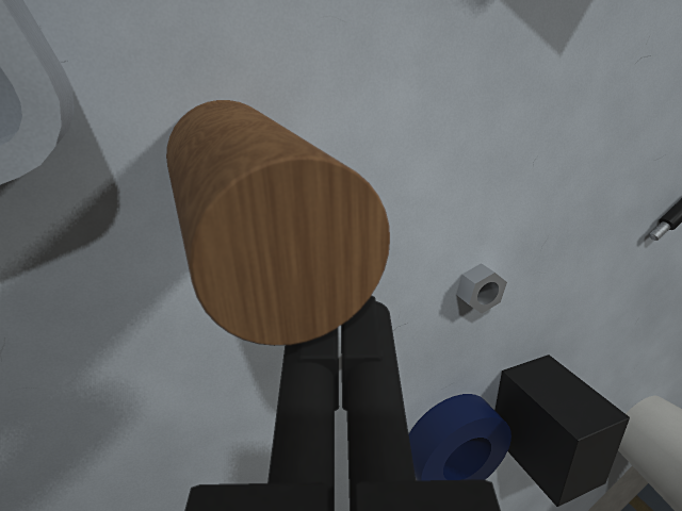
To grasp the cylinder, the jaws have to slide left.
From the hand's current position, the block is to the right.
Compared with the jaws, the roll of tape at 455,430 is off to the right.
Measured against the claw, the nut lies right.
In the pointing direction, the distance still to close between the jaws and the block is 1.9 inches.
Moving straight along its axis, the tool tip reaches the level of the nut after 3.3 inches.
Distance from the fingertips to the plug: 9.1 inches.
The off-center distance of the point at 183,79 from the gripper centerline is 1.8 inches left.
